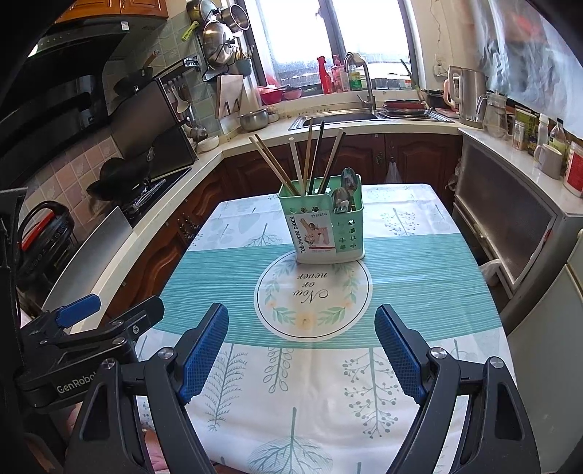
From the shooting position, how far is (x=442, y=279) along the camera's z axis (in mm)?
333

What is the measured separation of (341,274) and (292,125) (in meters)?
0.940

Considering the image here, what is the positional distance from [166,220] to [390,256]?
1.985 feet

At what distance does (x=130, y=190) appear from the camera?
68.0 centimetres

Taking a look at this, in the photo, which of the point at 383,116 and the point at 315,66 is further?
the point at 315,66

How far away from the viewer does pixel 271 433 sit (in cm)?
21.8

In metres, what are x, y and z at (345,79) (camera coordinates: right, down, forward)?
(0.300, -1.104, 1.111)

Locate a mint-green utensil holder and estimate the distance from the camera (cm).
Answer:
(323, 228), 38.3 cm

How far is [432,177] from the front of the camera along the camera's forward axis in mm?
931

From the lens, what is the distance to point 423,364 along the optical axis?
0.068m

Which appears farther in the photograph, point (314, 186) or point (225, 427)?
point (314, 186)

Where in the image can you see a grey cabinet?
(510, 226)

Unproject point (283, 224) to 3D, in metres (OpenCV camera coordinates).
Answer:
(-0.037, -0.063, 0.544)

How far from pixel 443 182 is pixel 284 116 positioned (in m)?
1.050

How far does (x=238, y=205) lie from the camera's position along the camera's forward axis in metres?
0.663

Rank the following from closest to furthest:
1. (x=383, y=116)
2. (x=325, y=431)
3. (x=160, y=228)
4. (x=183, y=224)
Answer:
(x=325, y=431) < (x=160, y=228) < (x=183, y=224) < (x=383, y=116)

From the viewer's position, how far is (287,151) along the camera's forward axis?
0.941 meters

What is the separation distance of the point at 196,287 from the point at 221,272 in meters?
0.066

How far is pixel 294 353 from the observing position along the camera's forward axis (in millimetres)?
303
